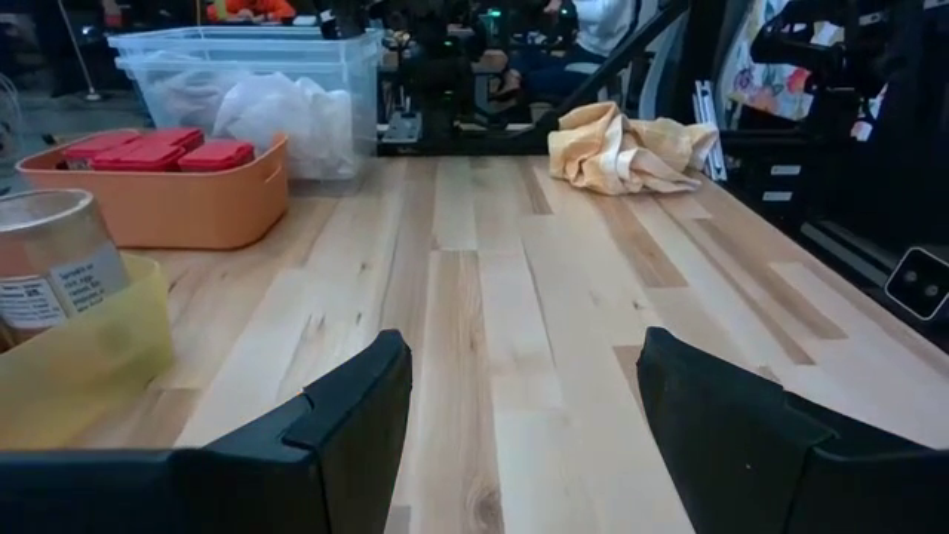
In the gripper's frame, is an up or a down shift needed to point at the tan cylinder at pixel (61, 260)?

down

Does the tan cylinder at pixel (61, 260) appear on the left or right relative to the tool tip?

left

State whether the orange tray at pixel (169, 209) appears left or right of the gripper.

left

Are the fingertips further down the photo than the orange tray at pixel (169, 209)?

yes

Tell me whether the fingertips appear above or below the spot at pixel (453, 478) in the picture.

above

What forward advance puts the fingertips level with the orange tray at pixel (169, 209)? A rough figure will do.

0.32 m

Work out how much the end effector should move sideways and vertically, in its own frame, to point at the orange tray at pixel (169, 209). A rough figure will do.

0.28 m to the left, 0.04 m down

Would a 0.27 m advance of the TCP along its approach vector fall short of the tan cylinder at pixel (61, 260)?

no

